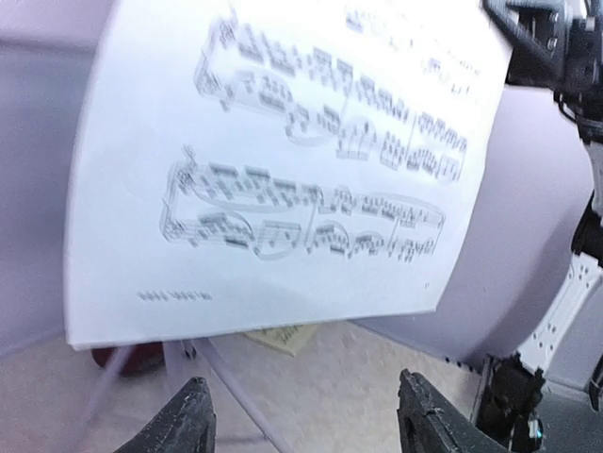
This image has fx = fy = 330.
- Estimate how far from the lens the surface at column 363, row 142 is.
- Around 0.140 m.
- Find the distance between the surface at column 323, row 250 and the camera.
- Around 0.148 m.
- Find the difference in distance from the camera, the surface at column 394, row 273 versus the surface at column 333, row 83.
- Around 0.053 m.
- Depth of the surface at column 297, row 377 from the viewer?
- Around 0.555 m.
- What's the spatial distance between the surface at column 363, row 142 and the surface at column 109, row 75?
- Around 0.104 m.
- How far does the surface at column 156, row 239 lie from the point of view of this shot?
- Around 0.111 m.
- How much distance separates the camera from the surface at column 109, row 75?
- Around 0.087 m.
